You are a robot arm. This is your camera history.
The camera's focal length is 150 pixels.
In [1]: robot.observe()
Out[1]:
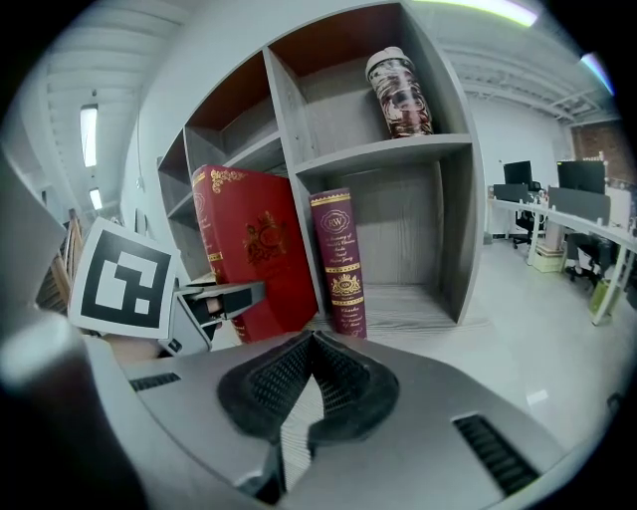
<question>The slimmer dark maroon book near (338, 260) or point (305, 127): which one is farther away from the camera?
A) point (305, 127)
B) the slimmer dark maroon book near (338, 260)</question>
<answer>A</answer>
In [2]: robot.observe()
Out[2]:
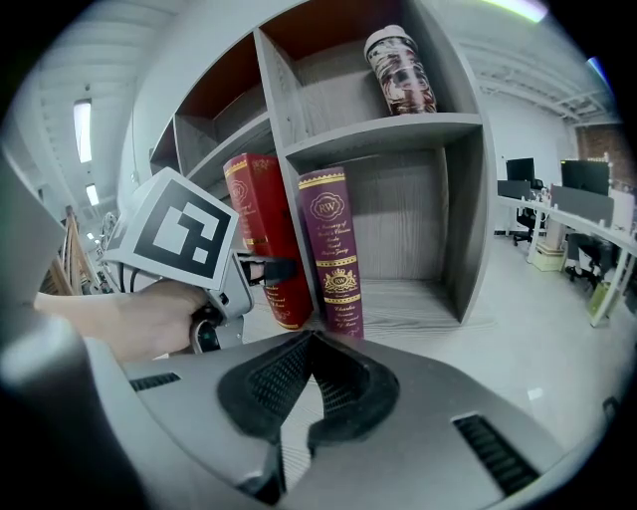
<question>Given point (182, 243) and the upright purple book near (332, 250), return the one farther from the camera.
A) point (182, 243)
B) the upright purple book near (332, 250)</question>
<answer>B</answer>
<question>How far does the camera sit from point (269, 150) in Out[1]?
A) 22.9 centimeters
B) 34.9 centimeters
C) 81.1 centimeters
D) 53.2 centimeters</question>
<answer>A</answer>
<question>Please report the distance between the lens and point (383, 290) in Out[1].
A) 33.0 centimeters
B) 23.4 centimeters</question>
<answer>A</answer>
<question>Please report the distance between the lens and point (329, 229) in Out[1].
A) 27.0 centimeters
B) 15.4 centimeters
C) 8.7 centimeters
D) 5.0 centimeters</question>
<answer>B</answer>
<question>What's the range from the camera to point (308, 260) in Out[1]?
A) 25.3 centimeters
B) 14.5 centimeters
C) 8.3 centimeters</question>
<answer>A</answer>
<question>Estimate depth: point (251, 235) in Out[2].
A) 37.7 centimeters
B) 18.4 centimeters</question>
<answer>B</answer>
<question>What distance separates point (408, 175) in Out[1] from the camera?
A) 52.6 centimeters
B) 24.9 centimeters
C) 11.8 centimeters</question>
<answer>B</answer>
